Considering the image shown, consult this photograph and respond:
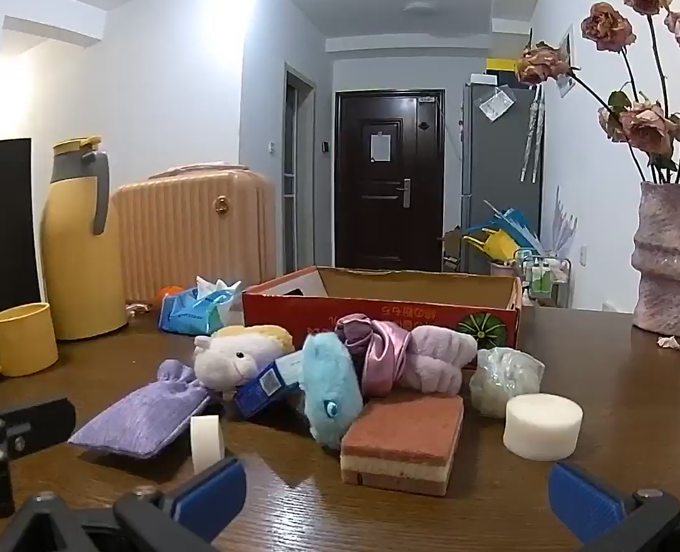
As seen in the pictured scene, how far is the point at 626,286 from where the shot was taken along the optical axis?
1.325 metres

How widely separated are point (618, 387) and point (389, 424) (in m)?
0.283

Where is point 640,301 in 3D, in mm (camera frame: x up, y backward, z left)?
(-26, -640, -479)

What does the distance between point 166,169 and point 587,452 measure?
10.729 ft

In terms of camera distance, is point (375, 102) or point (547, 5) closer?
point (547, 5)

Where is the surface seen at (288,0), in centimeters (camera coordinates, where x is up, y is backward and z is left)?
(240.1, -352.5, 50.9)

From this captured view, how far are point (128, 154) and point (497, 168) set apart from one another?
2.641 metres

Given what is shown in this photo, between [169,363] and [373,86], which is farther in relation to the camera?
[373,86]

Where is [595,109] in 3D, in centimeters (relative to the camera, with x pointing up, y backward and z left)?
(75.9, -169.0, -104.3)

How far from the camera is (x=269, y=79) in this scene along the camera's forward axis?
3349 millimetres

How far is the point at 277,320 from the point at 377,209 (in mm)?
4588

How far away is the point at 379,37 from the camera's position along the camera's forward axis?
4.450 m

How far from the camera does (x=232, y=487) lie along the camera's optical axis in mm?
116

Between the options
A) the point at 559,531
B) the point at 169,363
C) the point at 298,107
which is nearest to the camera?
the point at 559,531

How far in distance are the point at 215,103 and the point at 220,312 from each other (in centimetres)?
272.1

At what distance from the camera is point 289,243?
4.151 metres

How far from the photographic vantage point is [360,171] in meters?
5.037

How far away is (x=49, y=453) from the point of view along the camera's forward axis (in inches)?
12.54

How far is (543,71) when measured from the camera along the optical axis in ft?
1.745

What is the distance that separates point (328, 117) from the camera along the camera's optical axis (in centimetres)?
485.1

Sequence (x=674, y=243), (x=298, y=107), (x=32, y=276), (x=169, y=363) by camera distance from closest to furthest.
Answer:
(x=169, y=363)
(x=674, y=243)
(x=32, y=276)
(x=298, y=107)

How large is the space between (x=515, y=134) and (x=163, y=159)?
2.439 metres

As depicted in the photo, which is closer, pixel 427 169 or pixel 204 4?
pixel 204 4
